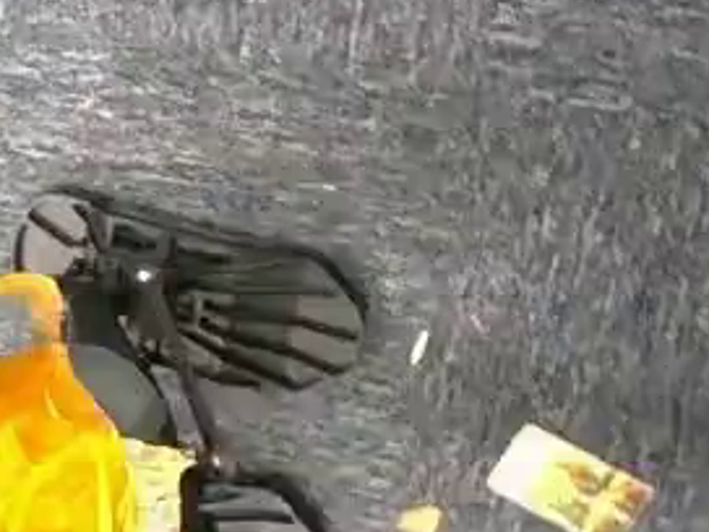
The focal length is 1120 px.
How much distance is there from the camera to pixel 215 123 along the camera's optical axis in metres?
0.685

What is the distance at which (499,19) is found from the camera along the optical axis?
63.8cm

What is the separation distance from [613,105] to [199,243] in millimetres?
258

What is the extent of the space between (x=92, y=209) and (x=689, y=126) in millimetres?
356

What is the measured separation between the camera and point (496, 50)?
644 mm

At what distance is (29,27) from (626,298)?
39.6 cm

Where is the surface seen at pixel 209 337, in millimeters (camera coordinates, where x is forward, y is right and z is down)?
(719, -95, 46)

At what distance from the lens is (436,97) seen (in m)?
0.659

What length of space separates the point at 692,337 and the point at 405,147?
0.196 m

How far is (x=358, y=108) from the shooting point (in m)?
0.668

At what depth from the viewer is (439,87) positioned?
2.154 ft

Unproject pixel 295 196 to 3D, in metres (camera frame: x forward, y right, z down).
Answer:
(0.694, -0.039, -0.043)

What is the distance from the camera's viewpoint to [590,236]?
2.205 feet

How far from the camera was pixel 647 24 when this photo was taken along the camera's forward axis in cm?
62.7

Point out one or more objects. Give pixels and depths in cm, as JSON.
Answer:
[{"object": "small yellowish card-like scrap", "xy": [566, 488], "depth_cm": 73.3}]
